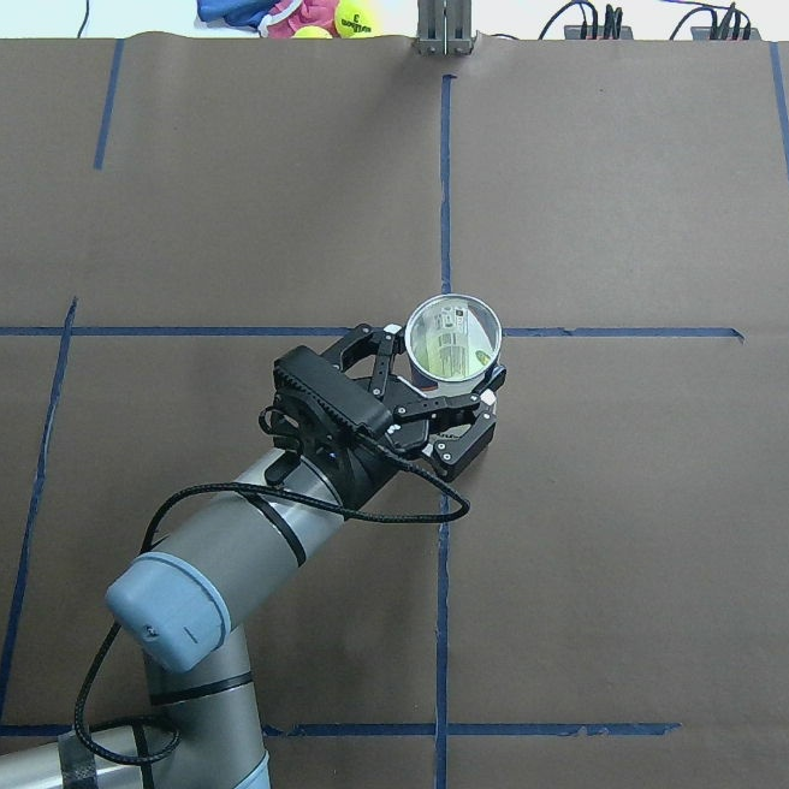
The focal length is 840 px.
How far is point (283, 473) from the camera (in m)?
0.57
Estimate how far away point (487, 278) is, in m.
0.92
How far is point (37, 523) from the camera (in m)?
0.82
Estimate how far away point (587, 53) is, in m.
1.03
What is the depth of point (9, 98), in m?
1.00
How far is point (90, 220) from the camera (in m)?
0.94
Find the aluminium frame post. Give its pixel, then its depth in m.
(444, 29), 0.993 m
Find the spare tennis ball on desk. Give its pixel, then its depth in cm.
(351, 18), 112.0 cm
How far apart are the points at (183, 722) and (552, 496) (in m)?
0.40
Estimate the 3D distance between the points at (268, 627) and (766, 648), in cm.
46.6
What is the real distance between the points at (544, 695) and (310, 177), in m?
0.62
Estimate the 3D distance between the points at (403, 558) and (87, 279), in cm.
46.5
